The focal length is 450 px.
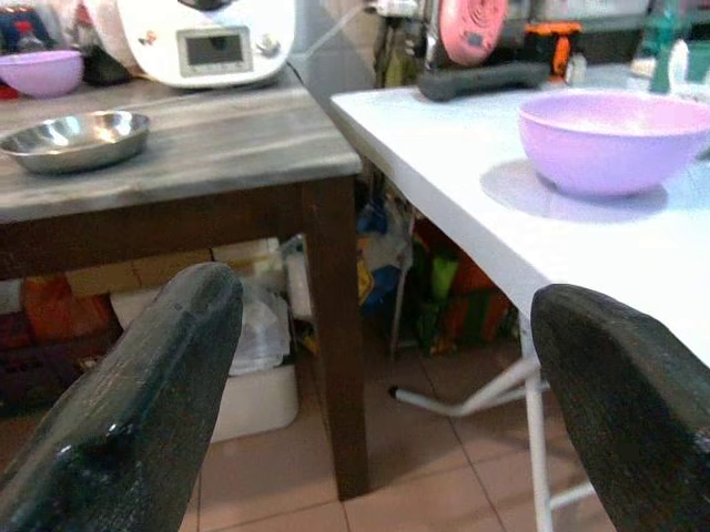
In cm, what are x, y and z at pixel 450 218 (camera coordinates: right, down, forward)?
(8.3, -3.9, 39.8)

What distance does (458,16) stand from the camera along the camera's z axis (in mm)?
695

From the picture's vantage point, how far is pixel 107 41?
2.932ft

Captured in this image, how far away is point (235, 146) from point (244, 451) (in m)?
0.729

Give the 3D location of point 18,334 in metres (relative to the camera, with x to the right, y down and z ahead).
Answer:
(-0.785, 0.166, 1.032)

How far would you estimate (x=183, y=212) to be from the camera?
1.591 feet

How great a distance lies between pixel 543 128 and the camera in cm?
34.5

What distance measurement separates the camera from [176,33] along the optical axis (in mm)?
760

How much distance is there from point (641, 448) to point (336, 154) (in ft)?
1.474

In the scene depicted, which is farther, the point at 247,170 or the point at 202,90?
the point at 202,90

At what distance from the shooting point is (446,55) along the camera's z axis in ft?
2.473

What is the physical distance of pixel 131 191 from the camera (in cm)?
43.6

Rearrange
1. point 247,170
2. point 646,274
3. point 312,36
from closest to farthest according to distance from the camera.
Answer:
point 646,274 < point 247,170 < point 312,36

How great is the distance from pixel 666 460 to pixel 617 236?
0.296 m

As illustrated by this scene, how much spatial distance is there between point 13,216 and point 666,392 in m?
0.519

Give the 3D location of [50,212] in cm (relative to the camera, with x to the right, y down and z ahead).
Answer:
(-29.5, -4.9, 42.8)

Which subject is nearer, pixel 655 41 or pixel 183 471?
pixel 183 471

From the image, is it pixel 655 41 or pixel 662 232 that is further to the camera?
pixel 655 41

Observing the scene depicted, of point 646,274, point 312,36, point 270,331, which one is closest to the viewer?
point 646,274

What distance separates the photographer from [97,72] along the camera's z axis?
0.871m

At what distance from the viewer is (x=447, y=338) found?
1.123 meters

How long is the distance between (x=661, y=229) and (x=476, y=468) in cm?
76.4

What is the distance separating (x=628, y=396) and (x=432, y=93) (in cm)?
68.1
